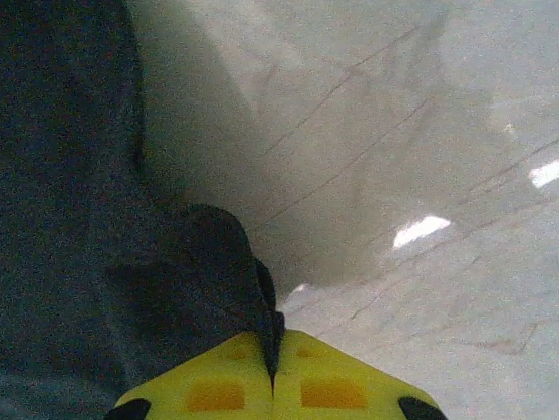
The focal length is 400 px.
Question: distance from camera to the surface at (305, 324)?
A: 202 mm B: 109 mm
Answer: B

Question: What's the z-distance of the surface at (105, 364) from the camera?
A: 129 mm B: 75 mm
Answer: A

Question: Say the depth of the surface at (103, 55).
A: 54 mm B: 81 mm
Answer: B

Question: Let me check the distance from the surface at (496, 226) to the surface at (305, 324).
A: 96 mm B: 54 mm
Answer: B

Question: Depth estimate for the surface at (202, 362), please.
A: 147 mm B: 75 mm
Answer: B

